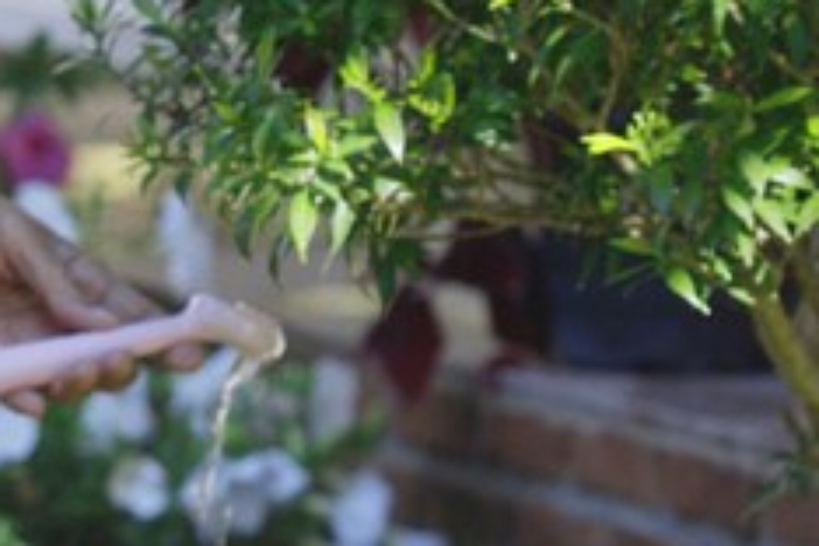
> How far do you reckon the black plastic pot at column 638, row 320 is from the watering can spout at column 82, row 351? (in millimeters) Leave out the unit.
1077
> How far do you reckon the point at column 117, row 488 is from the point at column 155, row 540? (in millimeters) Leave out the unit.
56
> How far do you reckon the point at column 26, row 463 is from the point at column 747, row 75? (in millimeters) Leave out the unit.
1340
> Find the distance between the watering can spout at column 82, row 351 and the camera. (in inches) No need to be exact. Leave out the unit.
73
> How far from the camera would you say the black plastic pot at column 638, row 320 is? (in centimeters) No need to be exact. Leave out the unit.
280
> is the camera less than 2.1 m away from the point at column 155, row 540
No.
